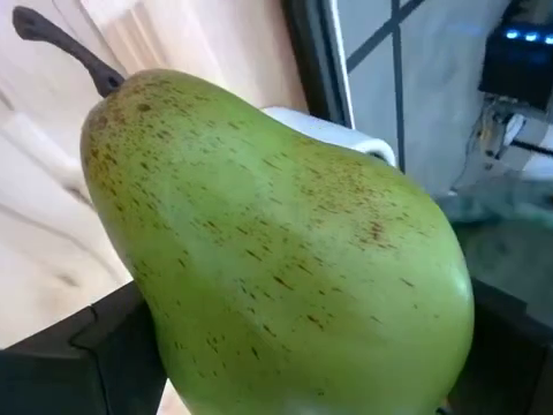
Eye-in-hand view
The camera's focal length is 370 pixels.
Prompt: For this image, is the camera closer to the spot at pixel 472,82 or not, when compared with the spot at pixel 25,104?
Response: No.

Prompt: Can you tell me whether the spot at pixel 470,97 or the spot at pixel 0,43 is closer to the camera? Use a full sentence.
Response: In the comparison between the spot at pixel 470,97 and the spot at pixel 0,43, the closer to the camera is the spot at pixel 0,43.

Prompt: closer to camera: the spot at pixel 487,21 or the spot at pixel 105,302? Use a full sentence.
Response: Looking at the spot at pixel 487,21 and the spot at pixel 105,302, what sits nearer the lens is the spot at pixel 105,302.

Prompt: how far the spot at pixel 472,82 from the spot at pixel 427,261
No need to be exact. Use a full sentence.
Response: The estimated distance from the spot at pixel 427,261 to the spot at pixel 472,82 is 332 centimeters.

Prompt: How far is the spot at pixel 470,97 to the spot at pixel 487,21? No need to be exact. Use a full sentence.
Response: The straight-line distance between the spot at pixel 470,97 and the spot at pixel 487,21 is 57 centimeters.

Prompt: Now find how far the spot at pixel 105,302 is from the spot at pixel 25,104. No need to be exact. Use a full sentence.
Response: The real-world distance between the spot at pixel 25,104 and the spot at pixel 105,302 is approximately 11 centimeters.

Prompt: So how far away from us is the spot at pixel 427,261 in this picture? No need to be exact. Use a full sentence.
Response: Relative to the camera, the spot at pixel 427,261 sits at a depth of 6 centimeters.

